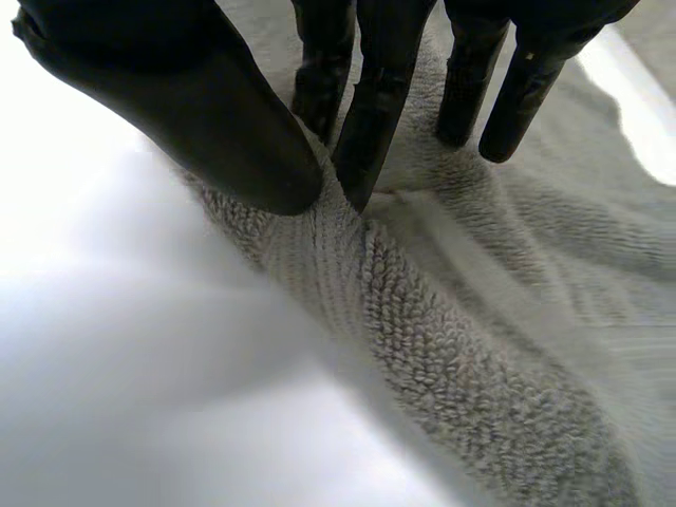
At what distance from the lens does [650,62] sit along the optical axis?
25.03 inches

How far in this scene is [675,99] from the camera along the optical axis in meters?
0.605

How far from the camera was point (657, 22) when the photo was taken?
632 mm
